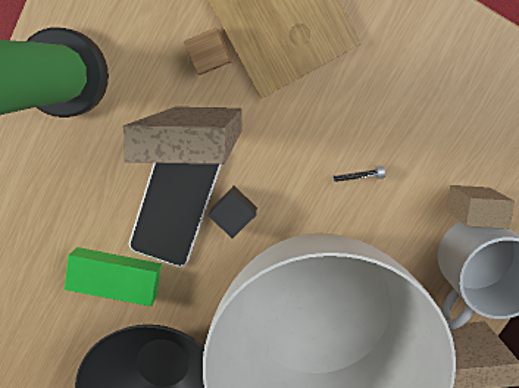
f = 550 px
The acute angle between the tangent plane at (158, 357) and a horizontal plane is 0°.
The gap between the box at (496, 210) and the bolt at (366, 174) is 7.3 centimeters.
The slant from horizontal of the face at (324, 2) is 0°.
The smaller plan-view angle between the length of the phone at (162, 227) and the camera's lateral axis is 70°.
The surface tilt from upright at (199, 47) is 90°.
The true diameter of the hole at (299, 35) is 2.2 centimeters.
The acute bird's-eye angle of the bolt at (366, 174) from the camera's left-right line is 9°.
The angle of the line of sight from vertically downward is 13°.
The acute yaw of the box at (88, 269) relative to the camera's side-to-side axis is 11°.
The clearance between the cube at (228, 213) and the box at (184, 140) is 5.8 centimeters.
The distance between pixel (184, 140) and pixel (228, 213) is 20.0 centimeters.
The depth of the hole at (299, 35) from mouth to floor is 0.4 centimeters.
